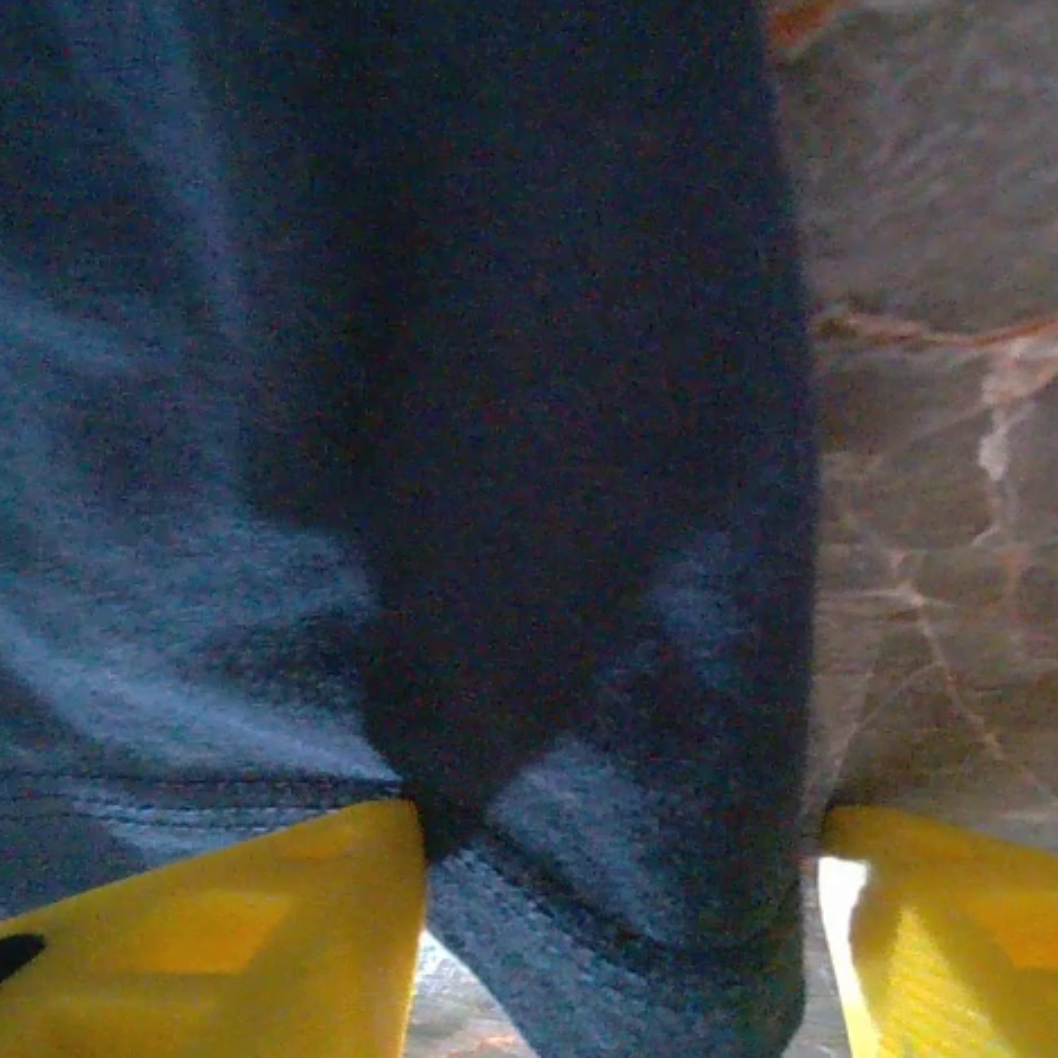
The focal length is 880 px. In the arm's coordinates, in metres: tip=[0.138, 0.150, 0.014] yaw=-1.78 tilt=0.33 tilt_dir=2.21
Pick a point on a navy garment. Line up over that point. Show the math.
Navy garment: at (350, 371)
Going straight down, the gripper lands at: (626, 840)
Error right in the image ≈ -0.021 m
Error up in the image ≈ 0.054 m
Image right, in the arm's axes = (cos(yaw), sin(yaw)) = (cos(-1.78), sin(-1.78)) = (-0.208, -0.978)
Image up, in the arm's axes = (-sin(yaw), cos(yaw)) = (0.978, -0.208)
Move = error right × image right + error up × image up = -0.021 × (-0.208, -0.978) + 0.054 × (0.978, -0.208) = (0.057, 0.009) m
New position = tip + move = (0.138, 0.150) + (0.057, 0.009) = (0.195, 0.159) m
Length of the move = √(0.057² + 0.009²) = 0.058 m
Lined up before moving (within 0.02 m)? 0.058 ≥ 0.02, so no
